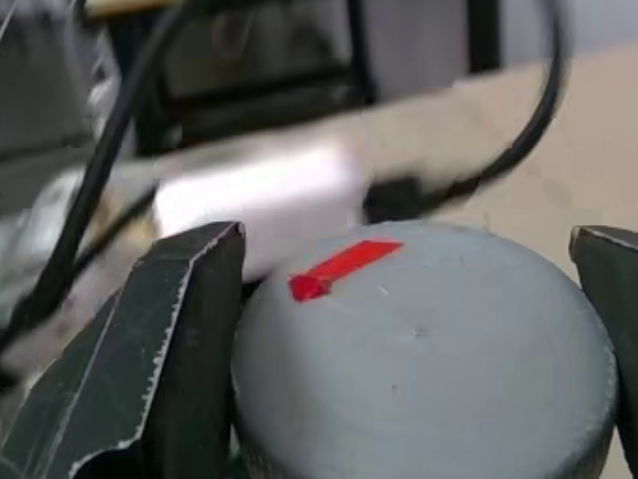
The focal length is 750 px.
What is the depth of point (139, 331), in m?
0.070
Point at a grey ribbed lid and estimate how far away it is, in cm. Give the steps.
Location: (426, 404)
Opposite edges: (239, 411), (614, 375)
Apparent size = √((614 − 239)² + (411 − 375)²) = 377 px
Actual size ≈ 4.2 cm
Distance = focal length × actual size ÷ apparent size = 750 × 4.2 ÷ 377 = 8.4 cm
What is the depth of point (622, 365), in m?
0.088
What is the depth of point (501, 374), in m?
0.082
